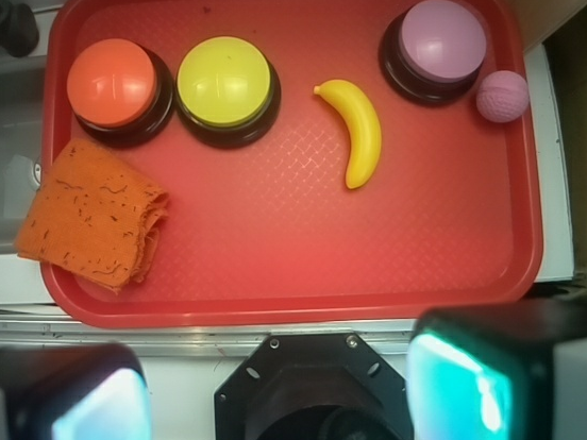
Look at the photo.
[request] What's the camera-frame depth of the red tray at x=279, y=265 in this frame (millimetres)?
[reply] 284 millimetres
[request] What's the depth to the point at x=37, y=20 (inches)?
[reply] 11.8 inches
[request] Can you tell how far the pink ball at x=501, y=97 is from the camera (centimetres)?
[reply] 27.2 centimetres
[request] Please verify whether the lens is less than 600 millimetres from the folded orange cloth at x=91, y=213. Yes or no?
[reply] yes
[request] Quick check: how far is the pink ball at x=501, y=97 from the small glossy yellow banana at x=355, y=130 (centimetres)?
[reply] 11.7 centimetres
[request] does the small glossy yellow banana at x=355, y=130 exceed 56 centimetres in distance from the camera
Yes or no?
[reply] no
